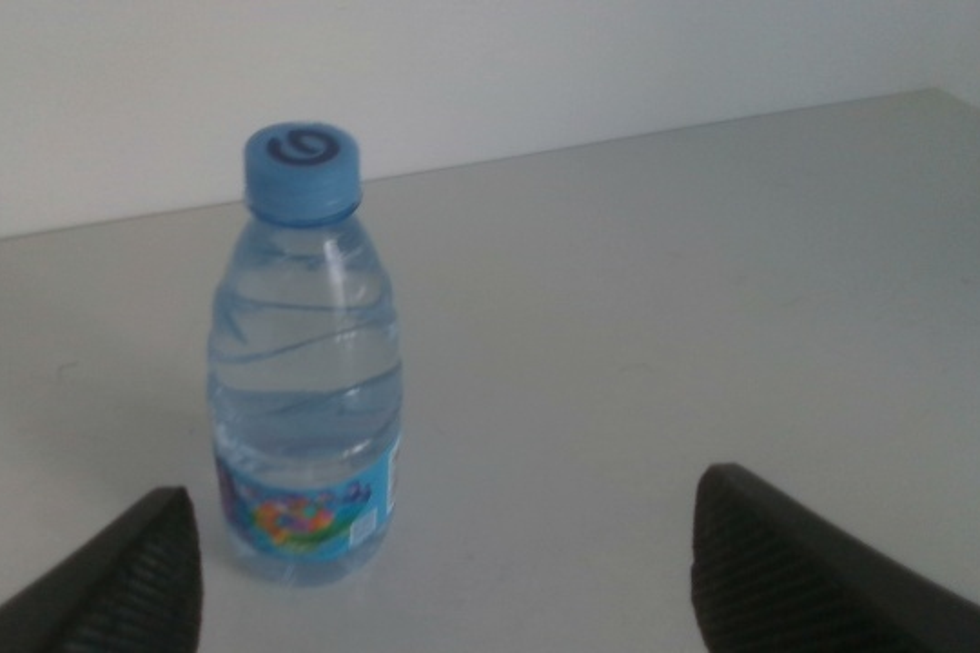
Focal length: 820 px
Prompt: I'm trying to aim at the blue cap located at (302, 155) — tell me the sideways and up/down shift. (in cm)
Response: left 3.7 cm / up 3.6 cm

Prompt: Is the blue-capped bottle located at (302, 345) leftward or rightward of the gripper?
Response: left

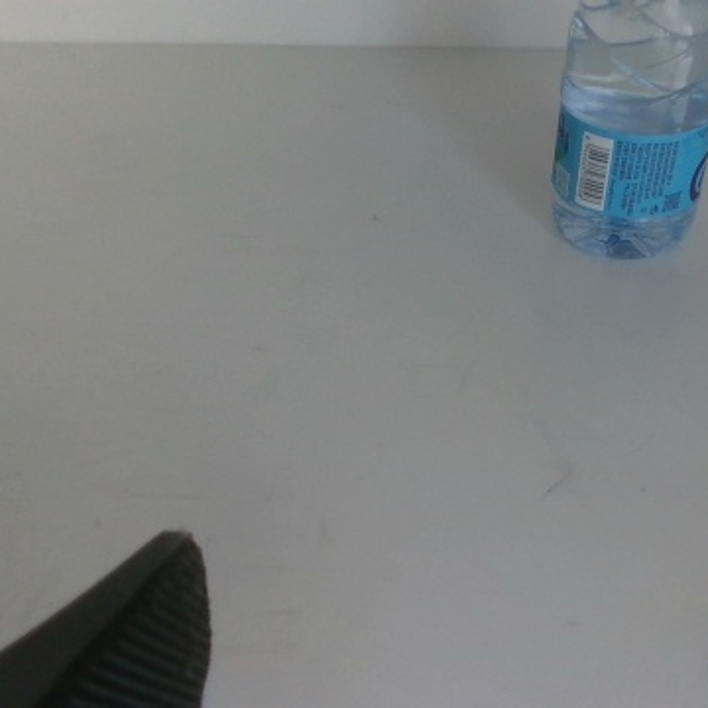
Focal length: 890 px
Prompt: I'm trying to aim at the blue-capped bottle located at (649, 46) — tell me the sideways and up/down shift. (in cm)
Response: right 7.9 cm / up 6.2 cm

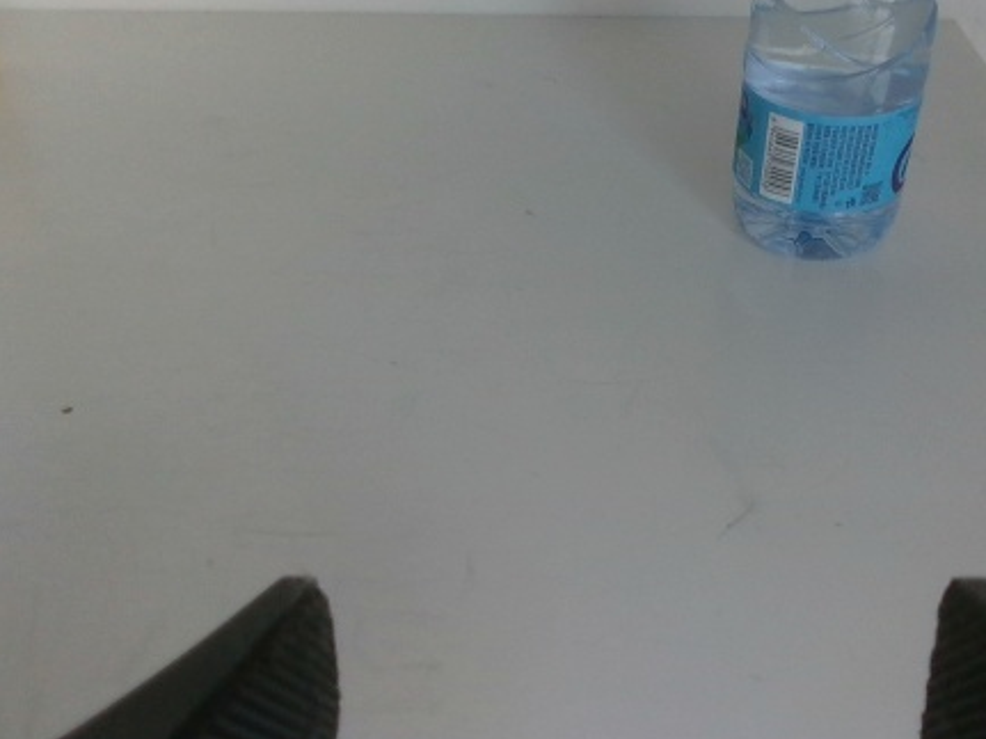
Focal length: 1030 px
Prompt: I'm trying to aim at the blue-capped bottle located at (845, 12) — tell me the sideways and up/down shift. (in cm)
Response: right 7.8 cm / up 6.2 cm

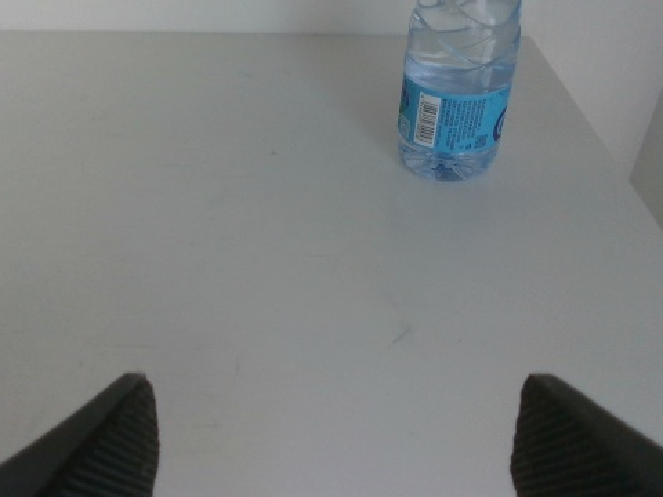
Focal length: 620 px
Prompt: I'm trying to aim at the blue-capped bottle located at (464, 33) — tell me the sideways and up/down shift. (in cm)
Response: right 7.8 cm / up 6.2 cm

